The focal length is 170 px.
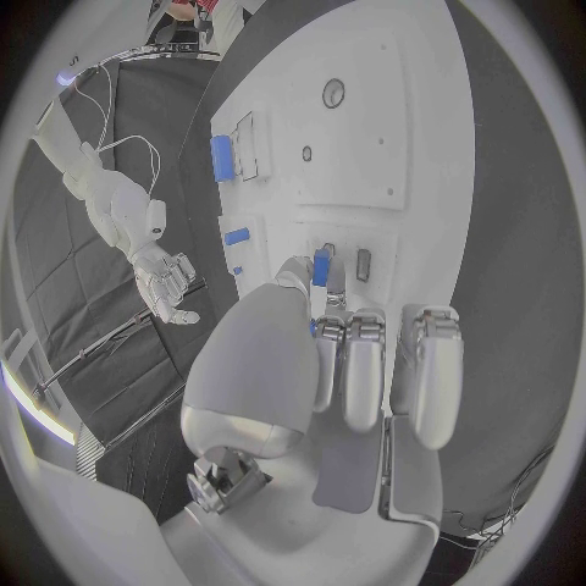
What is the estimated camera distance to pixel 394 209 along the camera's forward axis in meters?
0.10

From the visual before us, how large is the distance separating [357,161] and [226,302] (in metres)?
0.52

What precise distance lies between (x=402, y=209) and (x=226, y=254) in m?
0.33

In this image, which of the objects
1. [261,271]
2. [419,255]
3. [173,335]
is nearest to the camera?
[419,255]

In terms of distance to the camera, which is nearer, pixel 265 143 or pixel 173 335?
pixel 265 143

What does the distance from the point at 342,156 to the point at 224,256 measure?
372 millimetres

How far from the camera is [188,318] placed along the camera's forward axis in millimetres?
230

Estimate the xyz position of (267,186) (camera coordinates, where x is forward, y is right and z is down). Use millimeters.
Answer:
(200, -37, -114)

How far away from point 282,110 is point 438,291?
20.9cm

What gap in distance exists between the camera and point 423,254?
10.4 centimetres

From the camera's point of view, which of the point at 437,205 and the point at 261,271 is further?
the point at 261,271

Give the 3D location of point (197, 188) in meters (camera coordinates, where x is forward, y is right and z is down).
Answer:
(0.438, -0.319, -0.271)

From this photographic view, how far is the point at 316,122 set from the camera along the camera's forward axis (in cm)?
11.9

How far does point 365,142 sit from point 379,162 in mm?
17

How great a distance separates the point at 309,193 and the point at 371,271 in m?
0.09

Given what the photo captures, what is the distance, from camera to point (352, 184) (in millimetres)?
121

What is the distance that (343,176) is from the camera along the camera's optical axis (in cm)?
12.3

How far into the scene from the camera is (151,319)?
792 mm

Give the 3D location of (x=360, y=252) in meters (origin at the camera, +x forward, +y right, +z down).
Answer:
(0.134, 0.056, -0.028)

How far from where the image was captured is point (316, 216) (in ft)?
0.54

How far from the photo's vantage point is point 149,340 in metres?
0.79

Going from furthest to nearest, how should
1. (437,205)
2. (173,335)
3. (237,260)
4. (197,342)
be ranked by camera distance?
(197,342) > (173,335) > (237,260) > (437,205)

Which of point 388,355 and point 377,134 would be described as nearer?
point 377,134
